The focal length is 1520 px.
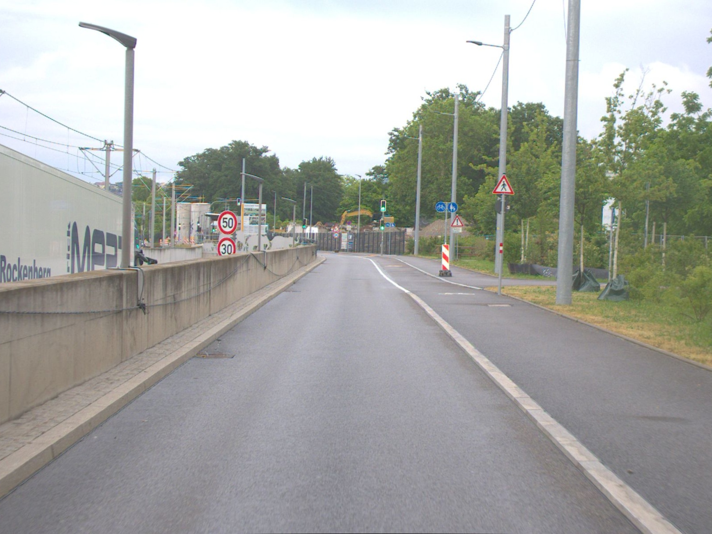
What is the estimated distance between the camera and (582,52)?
3360cm

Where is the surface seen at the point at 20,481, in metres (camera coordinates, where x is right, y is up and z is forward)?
(-1.96, -1.24, 8.93)

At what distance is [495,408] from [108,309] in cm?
395

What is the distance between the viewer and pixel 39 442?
10363mm

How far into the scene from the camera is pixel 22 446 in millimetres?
10120

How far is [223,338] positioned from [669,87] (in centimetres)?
1951

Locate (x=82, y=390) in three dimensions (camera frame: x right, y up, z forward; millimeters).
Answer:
(-2412, -1076, 13475)

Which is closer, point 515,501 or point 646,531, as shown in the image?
point 646,531

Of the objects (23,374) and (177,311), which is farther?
(177,311)

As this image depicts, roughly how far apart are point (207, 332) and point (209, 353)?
215 cm

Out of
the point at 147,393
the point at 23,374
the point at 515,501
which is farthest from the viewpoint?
the point at 147,393

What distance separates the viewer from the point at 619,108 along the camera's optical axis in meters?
37.6

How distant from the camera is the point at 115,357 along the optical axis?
15067 mm

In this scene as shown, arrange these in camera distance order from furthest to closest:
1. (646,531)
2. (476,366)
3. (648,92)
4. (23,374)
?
(648,92) → (476,366) → (23,374) → (646,531)

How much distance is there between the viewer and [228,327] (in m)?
23.2

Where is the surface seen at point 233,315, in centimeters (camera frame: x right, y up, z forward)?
(-216, -84, 2684)

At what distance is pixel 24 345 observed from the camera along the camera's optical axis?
36.7 ft

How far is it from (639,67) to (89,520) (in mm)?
30972

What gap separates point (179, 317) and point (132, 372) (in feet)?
16.2

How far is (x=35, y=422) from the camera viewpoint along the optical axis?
11.2m

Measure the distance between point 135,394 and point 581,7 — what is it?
22132mm

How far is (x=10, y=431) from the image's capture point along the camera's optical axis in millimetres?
10659

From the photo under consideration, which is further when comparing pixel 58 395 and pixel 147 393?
pixel 147 393
